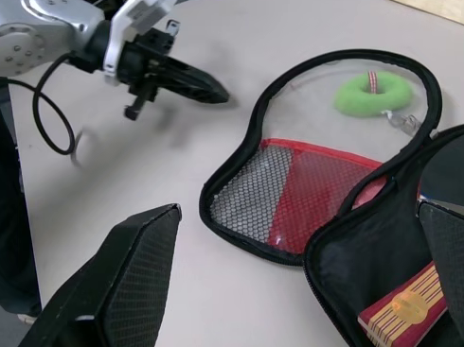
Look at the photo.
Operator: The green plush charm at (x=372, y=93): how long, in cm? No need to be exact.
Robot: 7 cm, roughly.
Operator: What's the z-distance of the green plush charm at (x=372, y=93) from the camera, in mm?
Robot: I'd say 374 mm.
